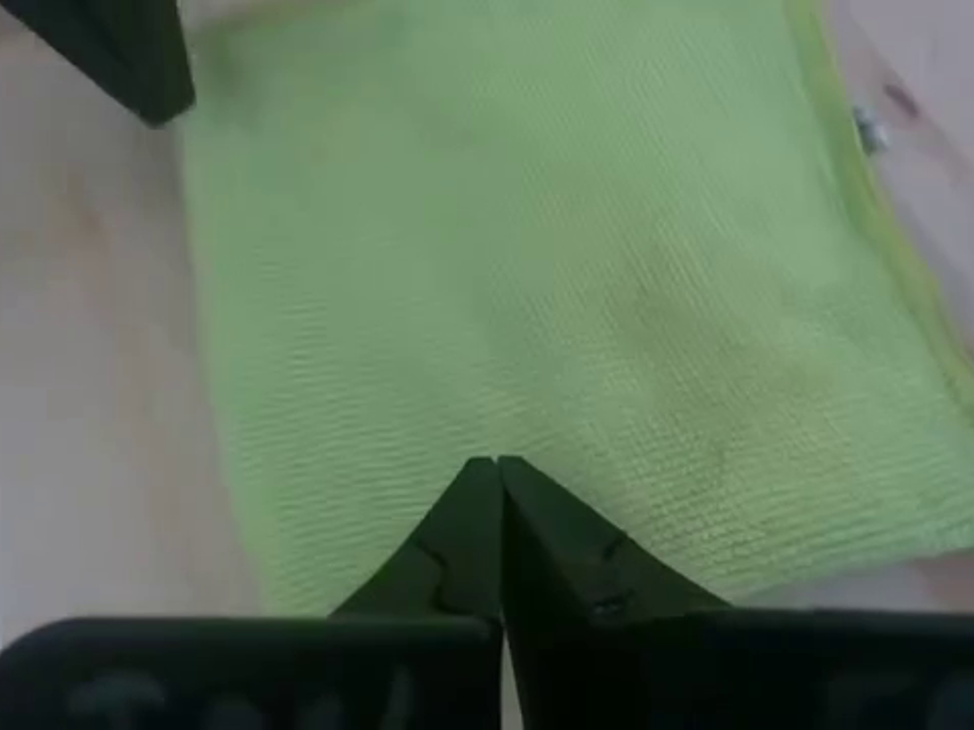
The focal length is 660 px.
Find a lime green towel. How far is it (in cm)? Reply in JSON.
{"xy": [557, 260], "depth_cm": 14.2}
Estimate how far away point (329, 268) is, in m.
0.15
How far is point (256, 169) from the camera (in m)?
0.16
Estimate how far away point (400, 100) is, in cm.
15.8
